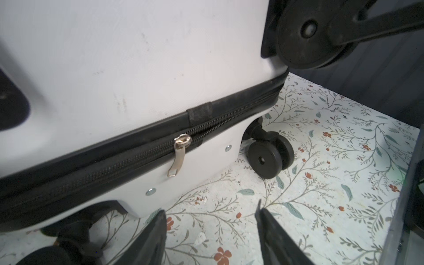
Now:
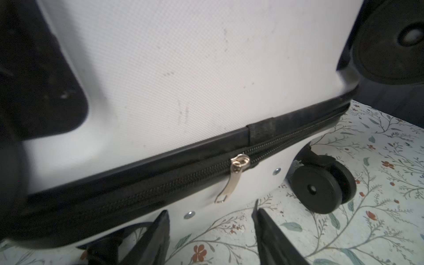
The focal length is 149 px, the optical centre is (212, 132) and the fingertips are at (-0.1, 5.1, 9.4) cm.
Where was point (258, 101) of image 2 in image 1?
[193, 91]
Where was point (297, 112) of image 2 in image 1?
[232, 95]
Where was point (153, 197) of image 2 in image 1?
[107, 176]
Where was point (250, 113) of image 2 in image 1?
[188, 99]
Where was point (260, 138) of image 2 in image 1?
[199, 119]
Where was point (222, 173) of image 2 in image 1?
[169, 151]
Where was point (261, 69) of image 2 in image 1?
[189, 64]
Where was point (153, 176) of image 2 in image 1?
[104, 158]
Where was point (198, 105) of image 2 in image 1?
[135, 97]
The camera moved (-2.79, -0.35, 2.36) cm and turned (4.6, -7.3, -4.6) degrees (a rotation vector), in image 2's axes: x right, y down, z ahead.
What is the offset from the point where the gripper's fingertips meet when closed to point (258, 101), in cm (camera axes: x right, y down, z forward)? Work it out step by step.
In image 1: (193, 91)
Lens distortion: small
Corrected for the turn = (193, 91) rotated by (-4.6, 7.3, 4.6) degrees = (215, 103)
Parallax in x = 215 - 258 = -43 px
Pixels from centre = 215 - 212 = 3 px
Depth = (focal length * move right - pixels from centre * move ahead) / parallax = (149 * (-2.79) - 3 * 2.36) / (-43) = (-415.71 - 7.08) / (-43) = -422.79 / (-43) = 9.8 cm
Right of the camera ≈ 3.0 cm
Down from the camera ≈ -1.9 cm
Offset = (right, down, depth) - fingertips = (3.0, -1.9, 9.8) - (-0.1, 5.1, 9.4) = (3.1, -7.0, 0.4) cm
If I closed now, would that point be between the fingertips? no
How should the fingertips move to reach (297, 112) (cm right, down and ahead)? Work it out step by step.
In image 1: (232, 95)
Lens distortion: small
Corrected for the turn = (232, 95) rotated by (-4.6, 7.3, 4.6) degrees = (254, 109)
Parallax in x = 254 - 297 = -43 px
Pixels from centre = 254 - 212 = 42 px
Depth = (focal length * move right - pixels from centre * move ahead) / parallax = (149 * (-2.79) - 42 * 2.36) / (-43) = (-415.71 - 99.12) / (-43) = -514.83 / (-43) = 12.0 cm
Right of the camera = (x - centre x) * depth / focal length = (297 - 212) * 12.0 / 149 = 6.8 cm
Down from the camera = (y - centre y) * depth / focal length = (112 - 132) * 12.0 / 149 = -1.6 cm
Offset = (right, down, depth) - fingertips = (6.8, -1.6, 12.0) - (-0.1, 5.1, 9.4) = (6.9, -6.7, 2.6) cm
If I closed now, would that point be between the fingertips? no
